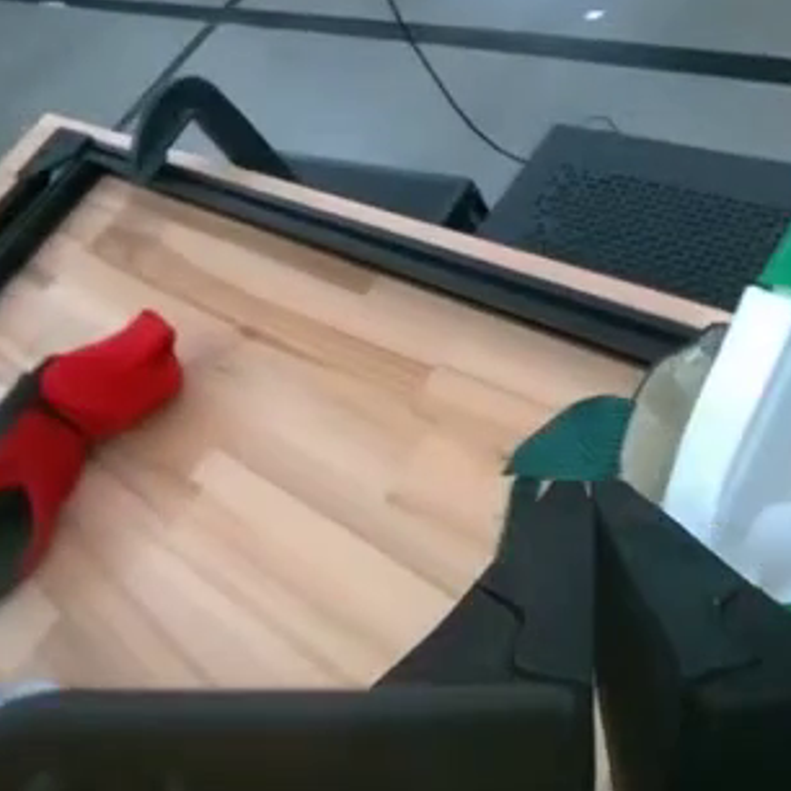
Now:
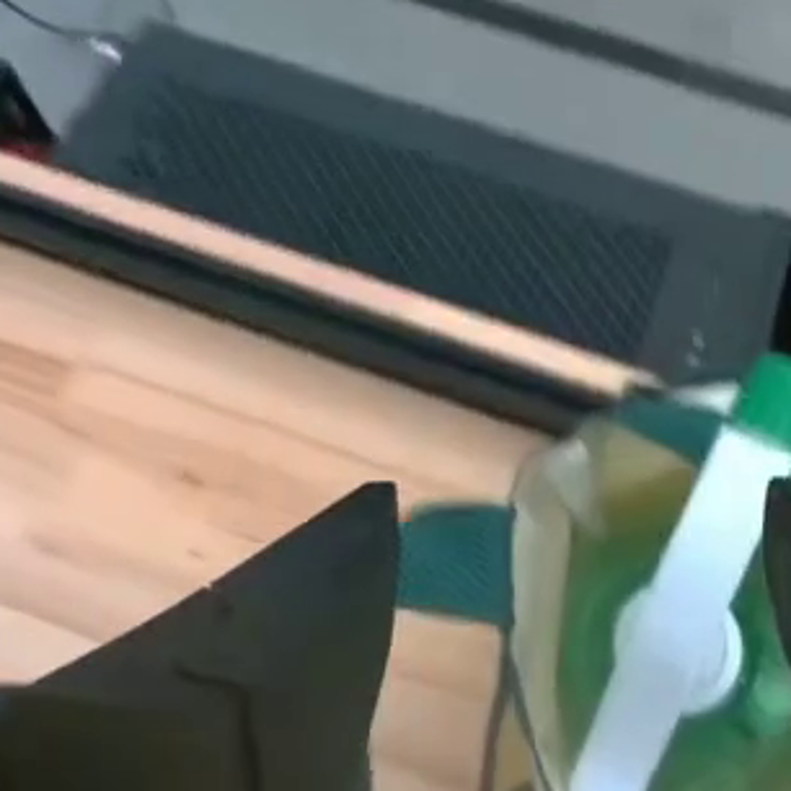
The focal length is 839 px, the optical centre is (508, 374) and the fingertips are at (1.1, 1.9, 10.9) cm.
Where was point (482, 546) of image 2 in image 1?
[596, 427]
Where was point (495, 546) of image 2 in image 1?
[609, 429]
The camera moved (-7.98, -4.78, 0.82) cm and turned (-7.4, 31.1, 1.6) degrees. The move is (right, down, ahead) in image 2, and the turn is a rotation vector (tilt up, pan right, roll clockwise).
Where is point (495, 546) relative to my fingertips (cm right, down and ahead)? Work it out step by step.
Same point in image 1: (609, 429)
Lens distortion: small
With the camera's turn undone = (609, 429) rotated by (7.4, -31.1, -1.6) degrees = (130, 322)
Shift in x = 130 - 495 = -365 px
Pixels from centre = 130 - 508 = -378 px
Depth = (focal length * move right - pixels from centre * move ahead) / shift = (839 * (-7.98) - (-378) * 0.82) / (-365) = (-6695.22 - (-309.96)) / (-365) = -6385.26 / (-365) = 17.5 cm
Right of the camera = (x - centre x) * depth / focal length = (495 - 508) * 17.5 / 839 = -0.3 cm
Down from the camera = (y - centre y) * depth / focal length = (546 - 374) * 17.5 / 839 = 3.6 cm
Offset = (right, down, depth) - fingertips = (-0.3, 3.6, 17.5) - (1.1, 1.9, 10.9) = (-1.4, 1.7, 6.6) cm
If I closed now, would that point be between the fingertips? no
